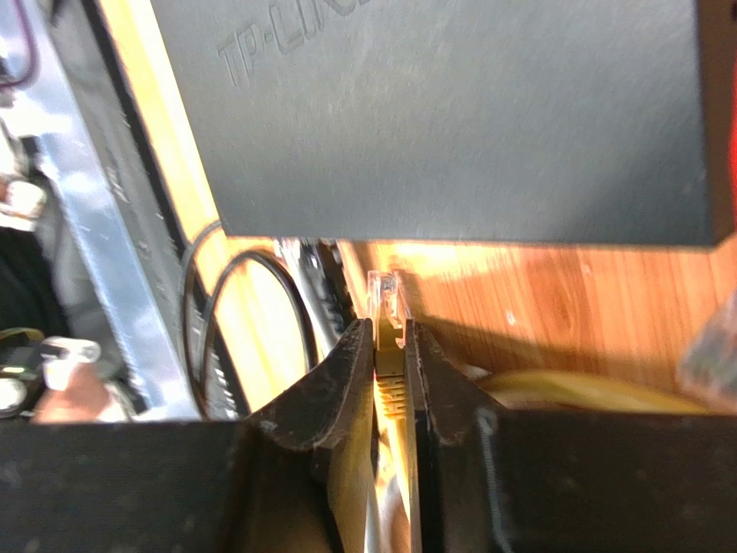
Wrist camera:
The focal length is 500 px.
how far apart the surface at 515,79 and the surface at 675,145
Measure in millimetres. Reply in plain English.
Roughly 23 millimeters.

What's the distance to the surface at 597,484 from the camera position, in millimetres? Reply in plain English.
Roughly 30 millimeters.

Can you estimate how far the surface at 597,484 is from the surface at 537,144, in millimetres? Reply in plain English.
Roughly 51 millimeters.

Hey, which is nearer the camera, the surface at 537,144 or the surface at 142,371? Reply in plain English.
The surface at 537,144 is in front.

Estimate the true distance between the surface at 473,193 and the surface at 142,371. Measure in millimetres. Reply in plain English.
The distance is about 717 millimeters.

